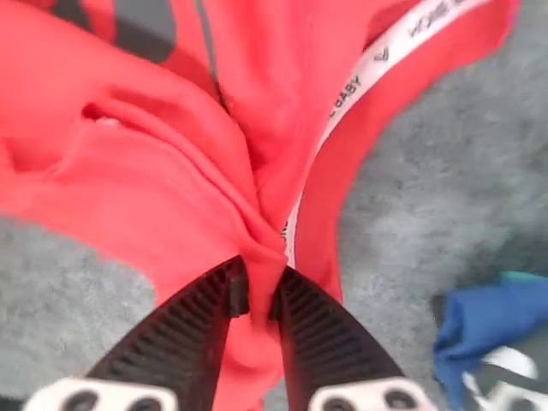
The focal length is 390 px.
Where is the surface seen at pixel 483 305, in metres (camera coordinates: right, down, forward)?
(0.073, 0.036, 0.140)

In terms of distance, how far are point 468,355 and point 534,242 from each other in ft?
0.20

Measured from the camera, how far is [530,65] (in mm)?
128

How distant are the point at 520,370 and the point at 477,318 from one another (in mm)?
20

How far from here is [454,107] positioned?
137 mm

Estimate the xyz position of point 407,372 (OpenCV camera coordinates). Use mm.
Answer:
(70, 93, 216)

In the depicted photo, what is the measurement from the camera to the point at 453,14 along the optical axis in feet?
0.39

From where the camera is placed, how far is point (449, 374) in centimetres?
15.0

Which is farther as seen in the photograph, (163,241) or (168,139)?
(163,241)

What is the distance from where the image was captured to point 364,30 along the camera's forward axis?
0.12 metres

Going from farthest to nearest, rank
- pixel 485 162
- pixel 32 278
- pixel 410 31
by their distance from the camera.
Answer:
pixel 32 278
pixel 485 162
pixel 410 31

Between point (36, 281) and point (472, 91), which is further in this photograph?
point (36, 281)

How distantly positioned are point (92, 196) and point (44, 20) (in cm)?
6.2

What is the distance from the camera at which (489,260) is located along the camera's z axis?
173 millimetres

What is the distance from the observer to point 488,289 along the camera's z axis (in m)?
0.14

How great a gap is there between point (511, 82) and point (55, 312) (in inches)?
8.82

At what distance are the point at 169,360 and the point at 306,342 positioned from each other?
0.03m

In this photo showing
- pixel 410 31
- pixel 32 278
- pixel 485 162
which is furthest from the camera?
pixel 32 278

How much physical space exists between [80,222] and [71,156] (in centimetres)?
2.8

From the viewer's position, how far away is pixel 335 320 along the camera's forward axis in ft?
0.34

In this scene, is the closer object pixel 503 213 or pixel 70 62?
pixel 70 62

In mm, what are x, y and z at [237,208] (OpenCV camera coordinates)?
(-16, 1, 137)

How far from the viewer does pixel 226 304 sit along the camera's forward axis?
11.4 centimetres
